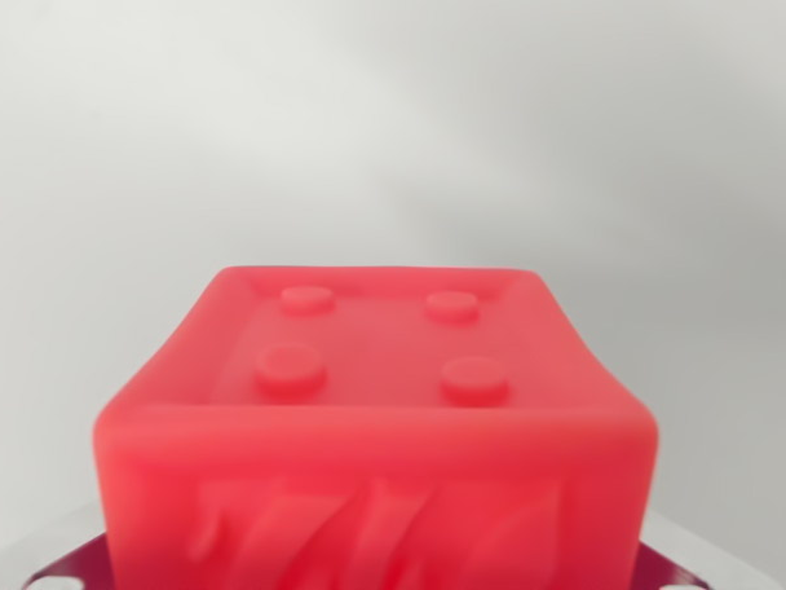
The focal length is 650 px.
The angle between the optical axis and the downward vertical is 17°.
